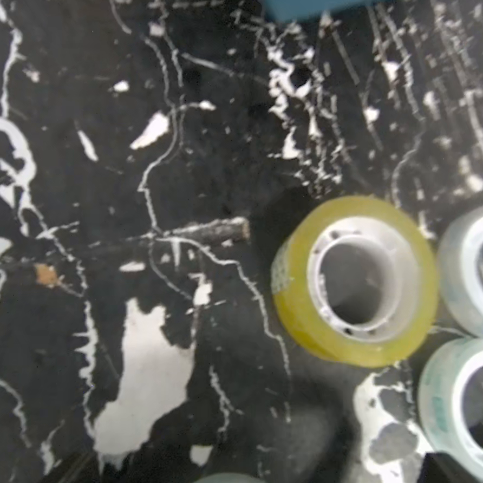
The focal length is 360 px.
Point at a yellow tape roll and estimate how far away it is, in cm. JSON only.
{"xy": [354, 221], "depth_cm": 11.0}
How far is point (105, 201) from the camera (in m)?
0.113
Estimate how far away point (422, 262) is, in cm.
11.1
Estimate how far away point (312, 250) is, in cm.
10.5
